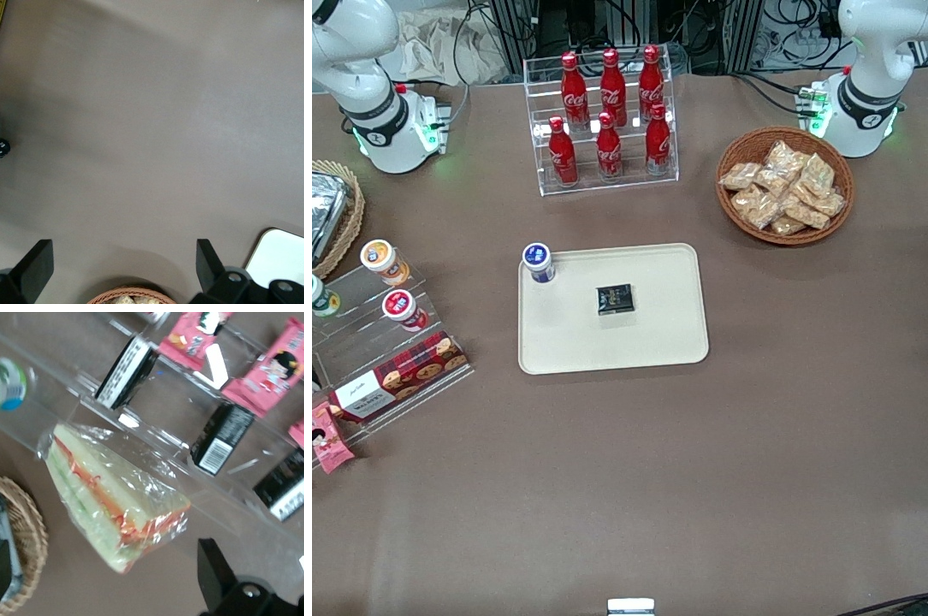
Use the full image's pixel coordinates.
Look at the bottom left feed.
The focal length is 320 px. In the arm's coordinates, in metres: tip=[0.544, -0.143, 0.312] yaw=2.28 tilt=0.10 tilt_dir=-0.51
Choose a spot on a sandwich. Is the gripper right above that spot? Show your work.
Sandwich: pixel (116, 498)
Spot straight below the gripper: (142, 433)
Error right in the picture ≈ -0.008 m
Error up in the picture ≈ -0.013 m
Picture right, in the arm's axes = (cos(yaw), sin(yaw)) = (cos(2.28), sin(2.28)) = (-0.651, 0.759)
Picture up, in the arm's axes = (-sin(yaw), cos(yaw)) = (-0.759, -0.651)
Move = error right * picture right + error up * picture up = -0.008 * (-0.651, 0.759) + (-0.013) * (-0.759, -0.651) = (0.015, 0.002) m
Target = tip + move = (0.544, -0.143) + (0.015, 0.002) = (0.559, -0.141) m
Distance to move = sqrt(0.015^2 + 0.002^2) = 0.015 m
Lined up (within 0.02 m)? 0.015 < 0.02, so yes
